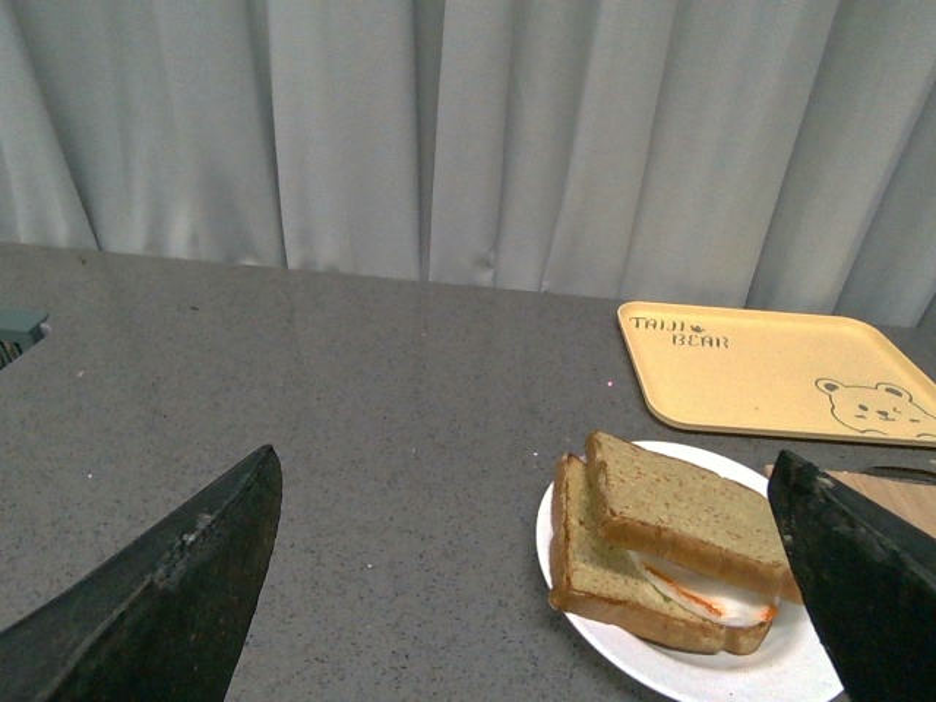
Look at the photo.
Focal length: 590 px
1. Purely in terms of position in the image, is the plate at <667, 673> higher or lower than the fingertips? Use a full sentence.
The plate at <667, 673> is lower in the image.
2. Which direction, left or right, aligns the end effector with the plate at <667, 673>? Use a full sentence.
To reach the plate at <667, 673>, the hand has to go right.
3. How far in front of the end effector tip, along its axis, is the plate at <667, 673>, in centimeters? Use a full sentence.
Only counting the approach direction, the plate at <667, 673> is forward of the fingertip plane by 10.6 centimeters.
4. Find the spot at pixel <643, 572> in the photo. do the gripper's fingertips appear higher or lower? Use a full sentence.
The gripper's fingertips are higher in the photo.
